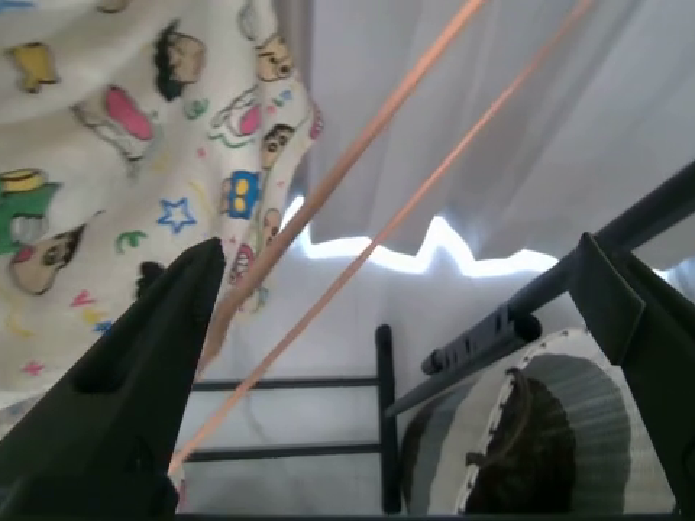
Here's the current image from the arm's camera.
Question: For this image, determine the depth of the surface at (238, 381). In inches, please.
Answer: Looks like 43.2 in.

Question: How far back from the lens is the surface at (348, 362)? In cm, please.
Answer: Maybe 114.3 cm.

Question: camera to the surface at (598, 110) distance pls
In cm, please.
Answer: 78.1 cm, roughly.

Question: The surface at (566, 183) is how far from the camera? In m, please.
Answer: It's 0.986 m away.

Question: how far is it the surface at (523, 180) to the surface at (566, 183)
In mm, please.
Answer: The distance is about 101 mm.

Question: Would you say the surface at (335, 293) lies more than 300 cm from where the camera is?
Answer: no

